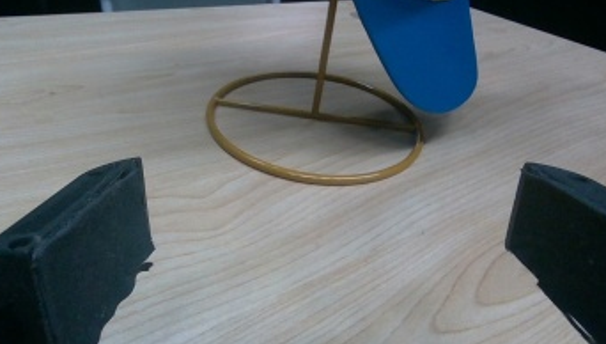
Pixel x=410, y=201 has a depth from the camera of 226 mm.
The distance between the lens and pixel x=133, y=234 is 82 mm.
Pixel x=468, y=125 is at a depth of 312 mm.
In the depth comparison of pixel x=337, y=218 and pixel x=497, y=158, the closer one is pixel x=337, y=218.
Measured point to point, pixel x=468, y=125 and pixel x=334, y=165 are 137 mm apart.
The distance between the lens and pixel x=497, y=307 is 172 mm.
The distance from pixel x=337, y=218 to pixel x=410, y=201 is 48 mm.
